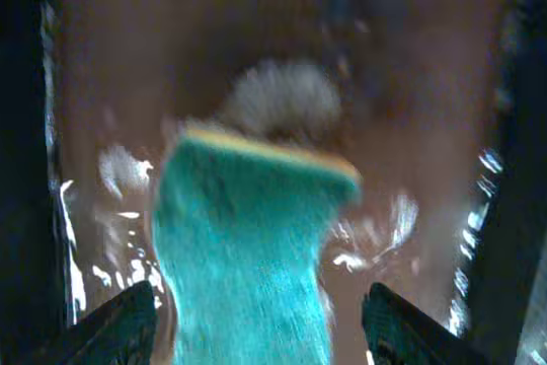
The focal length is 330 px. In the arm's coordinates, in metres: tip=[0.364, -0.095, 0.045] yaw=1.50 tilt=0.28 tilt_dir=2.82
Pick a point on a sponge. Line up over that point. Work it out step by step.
Sponge: pixel (251, 198)
Going straight down, the gripper lands at: (250, 245)
Error right in the image: about 0.000 m
Error up in the image: about 0.019 m
Image right, in the arm's axes = (cos(yaw), sin(yaw)) = (cos(1.50), sin(1.50)) = (0.071, 0.997)
Image up, in the arm's axes = (-sin(yaw), cos(yaw)) = (-0.997, 0.071)
Move = error right * image right + error up * image up = 0.000 * (0.071, 0.997) + 0.019 * (-0.997, 0.071) = (-0.019, 0.001) m
Goal = tip + move = (0.364, -0.095) + (-0.019, 0.001) = (0.345, -0.094) m
Length of the move = sqrt((-0.019)^2 + 0.001^2) = 0.019 m
Lined up before the move (within 0.02 m)? 0.019 < 0.02, so yes
